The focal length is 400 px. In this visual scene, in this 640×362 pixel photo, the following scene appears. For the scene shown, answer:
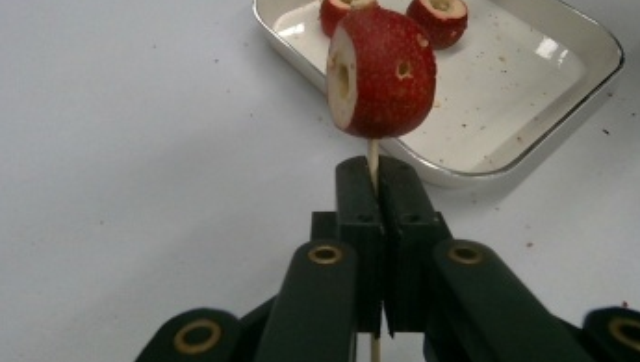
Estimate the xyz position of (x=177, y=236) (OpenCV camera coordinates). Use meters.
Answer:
(-0.051, 0.020, 0.145)

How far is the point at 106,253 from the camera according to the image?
0.461ft

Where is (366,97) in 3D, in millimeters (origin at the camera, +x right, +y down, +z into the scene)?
(9, -16, 77)

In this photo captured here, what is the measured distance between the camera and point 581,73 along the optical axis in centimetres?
21.0

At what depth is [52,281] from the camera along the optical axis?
13.4 cm

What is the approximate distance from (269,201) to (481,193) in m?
0.087

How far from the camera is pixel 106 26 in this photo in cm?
20.5

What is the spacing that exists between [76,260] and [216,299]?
50 millimetres

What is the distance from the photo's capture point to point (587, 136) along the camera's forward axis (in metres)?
0.188

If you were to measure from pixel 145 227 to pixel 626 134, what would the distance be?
22.0 centimetres

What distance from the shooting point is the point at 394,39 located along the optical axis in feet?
0.244

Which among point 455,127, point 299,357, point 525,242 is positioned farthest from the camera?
point 455,127

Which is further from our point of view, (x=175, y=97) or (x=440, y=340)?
(x=175, y=97)

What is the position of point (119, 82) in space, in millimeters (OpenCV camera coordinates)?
(-92, -45, 184)

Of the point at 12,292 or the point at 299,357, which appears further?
the point at 12,292

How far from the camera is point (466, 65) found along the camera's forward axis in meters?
0.204

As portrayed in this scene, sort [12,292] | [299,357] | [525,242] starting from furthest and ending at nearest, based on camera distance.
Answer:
[525,242] → [12,292] → [299,357]

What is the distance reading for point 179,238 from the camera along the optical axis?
145 mm

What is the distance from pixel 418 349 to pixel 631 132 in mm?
158

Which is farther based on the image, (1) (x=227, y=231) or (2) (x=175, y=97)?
(2) (x=175, y=97)

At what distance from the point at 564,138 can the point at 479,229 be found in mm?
73

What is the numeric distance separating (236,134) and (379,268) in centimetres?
11.4

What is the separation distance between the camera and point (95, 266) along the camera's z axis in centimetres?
13.8
